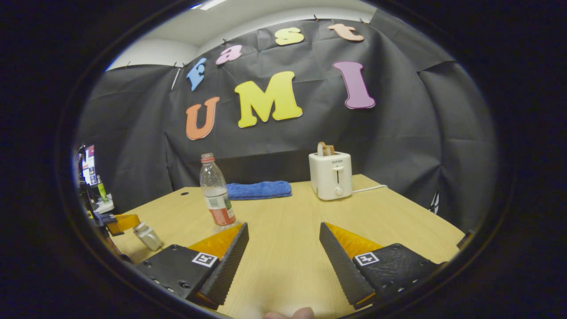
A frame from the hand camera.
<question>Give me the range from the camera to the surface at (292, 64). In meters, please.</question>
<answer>0.622</answer>
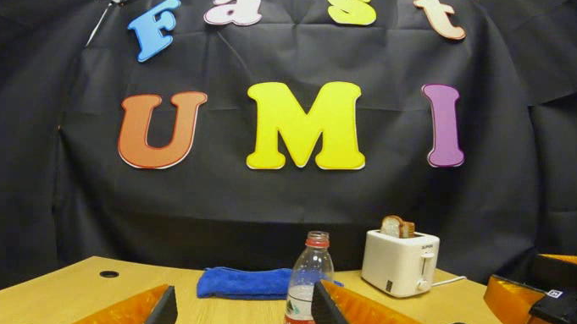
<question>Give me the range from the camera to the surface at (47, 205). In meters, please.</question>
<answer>0.647</answer>
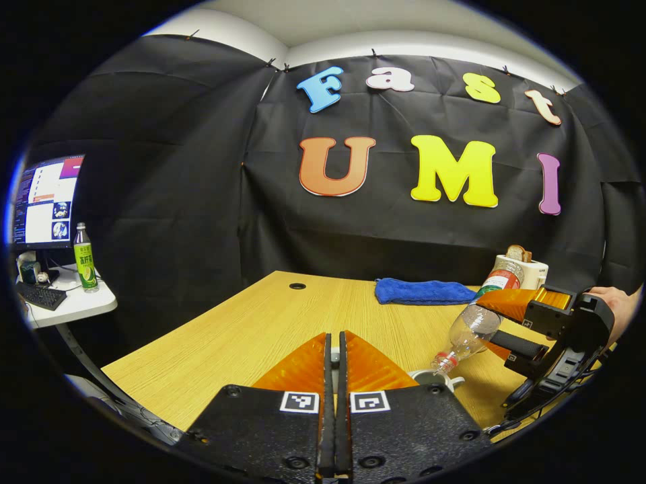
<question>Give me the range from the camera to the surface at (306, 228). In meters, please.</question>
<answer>0.826</answer>
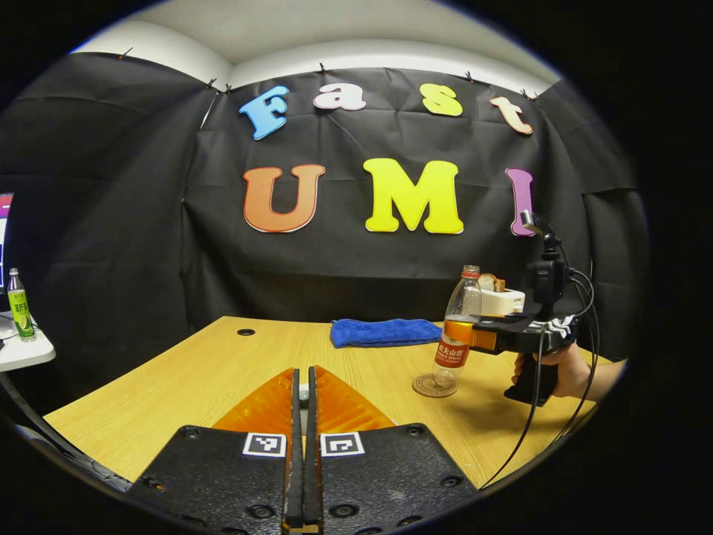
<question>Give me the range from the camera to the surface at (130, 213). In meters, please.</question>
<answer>0.503</answer>
